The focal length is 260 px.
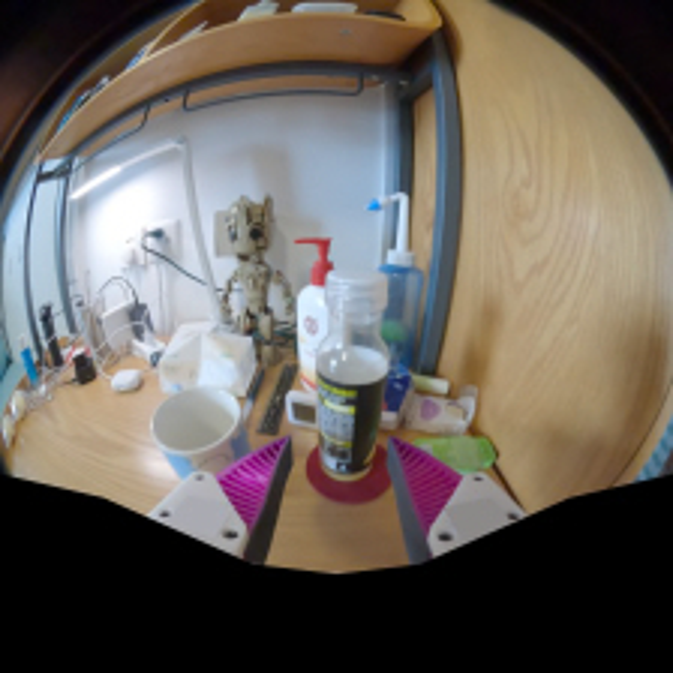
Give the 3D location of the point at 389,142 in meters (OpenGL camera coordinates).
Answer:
(0.098, 0.370, -0.397)

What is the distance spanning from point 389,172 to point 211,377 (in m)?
0.458

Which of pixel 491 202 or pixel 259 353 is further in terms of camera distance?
pixel 259 353

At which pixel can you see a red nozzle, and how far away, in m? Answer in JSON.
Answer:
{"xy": [319, 268], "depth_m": 0.277}

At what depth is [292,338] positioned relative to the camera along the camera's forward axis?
446 millimetres

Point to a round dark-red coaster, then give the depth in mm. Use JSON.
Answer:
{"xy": [350, 491], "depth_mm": 209}

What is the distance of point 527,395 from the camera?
19.3cm

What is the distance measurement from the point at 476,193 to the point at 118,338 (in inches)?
25.16

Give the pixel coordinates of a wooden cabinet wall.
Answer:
(557, 241)

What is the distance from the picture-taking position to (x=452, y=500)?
0.249 feet

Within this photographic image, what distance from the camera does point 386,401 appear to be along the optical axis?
0.987 ft

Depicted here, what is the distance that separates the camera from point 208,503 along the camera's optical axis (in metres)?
0.071

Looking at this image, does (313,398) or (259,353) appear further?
(259,353)

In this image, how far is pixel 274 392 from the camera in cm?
34.4

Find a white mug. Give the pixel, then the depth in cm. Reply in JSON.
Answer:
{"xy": [202, 431], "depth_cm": 21.9}

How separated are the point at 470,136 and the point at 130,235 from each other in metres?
0.645

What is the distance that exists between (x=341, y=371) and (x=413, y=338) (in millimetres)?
250

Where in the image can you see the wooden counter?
(121,476)

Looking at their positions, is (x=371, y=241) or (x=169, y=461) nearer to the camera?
(x=169, y=461)

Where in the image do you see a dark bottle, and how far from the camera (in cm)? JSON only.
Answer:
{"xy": [353, 410], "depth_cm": 17.2}

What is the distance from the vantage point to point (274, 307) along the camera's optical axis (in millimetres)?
498

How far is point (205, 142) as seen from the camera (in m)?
0.358

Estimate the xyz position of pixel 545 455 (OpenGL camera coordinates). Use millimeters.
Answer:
(184, -107, -156)
